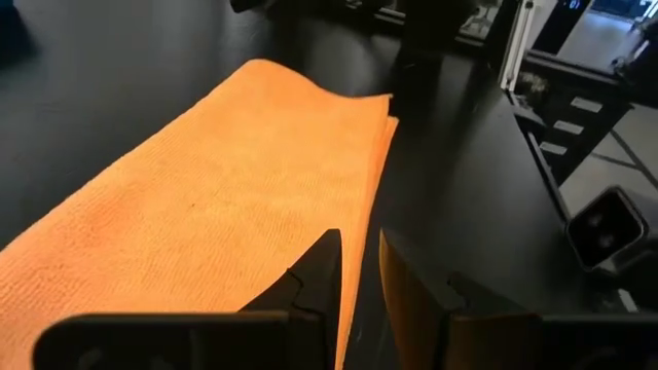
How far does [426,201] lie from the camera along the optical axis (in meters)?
0.228

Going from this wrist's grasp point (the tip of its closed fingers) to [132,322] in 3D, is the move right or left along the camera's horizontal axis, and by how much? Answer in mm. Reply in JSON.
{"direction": "left", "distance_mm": 31}

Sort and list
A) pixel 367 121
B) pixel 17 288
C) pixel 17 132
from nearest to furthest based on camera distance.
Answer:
1. pixel 17 288
2. pixel 17 132
3. pixel 367 121

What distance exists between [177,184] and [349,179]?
0.110m

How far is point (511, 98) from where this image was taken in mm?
424

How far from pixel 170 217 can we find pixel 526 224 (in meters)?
0.228

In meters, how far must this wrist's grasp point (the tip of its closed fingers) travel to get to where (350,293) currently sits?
0.062

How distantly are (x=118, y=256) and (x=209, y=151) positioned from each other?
93 millimetres

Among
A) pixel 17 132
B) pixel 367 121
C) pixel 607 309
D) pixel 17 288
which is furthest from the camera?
pixel 367 121

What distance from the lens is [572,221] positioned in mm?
221

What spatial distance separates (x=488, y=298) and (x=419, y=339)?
19 mm

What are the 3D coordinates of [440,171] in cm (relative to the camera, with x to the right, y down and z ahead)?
(8.5, -1.4, 25.9)

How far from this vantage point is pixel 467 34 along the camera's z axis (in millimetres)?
520

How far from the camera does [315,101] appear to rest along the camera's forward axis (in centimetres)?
30.7

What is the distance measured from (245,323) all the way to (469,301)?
4.4cm

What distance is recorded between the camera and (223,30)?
0.411 metres

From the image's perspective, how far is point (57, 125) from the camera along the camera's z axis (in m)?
0.222

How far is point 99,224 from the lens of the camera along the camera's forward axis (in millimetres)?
167

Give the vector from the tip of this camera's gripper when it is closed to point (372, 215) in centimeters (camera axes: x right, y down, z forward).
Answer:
(1.6, -0.3, 10.0)

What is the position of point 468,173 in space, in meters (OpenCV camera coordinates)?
(0.109, -0.013, 0.265)

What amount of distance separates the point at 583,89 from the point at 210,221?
1.992ft

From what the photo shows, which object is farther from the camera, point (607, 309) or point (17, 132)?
point (17, 132)

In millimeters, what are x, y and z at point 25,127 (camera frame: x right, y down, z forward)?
(-200, -40, 215)

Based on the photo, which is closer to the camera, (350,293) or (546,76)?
(350,293)

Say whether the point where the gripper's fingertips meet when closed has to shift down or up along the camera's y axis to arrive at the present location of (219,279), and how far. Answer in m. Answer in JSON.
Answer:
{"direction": "down", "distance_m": 0.024}

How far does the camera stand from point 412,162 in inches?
10.28

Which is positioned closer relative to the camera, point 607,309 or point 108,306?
point 108,306
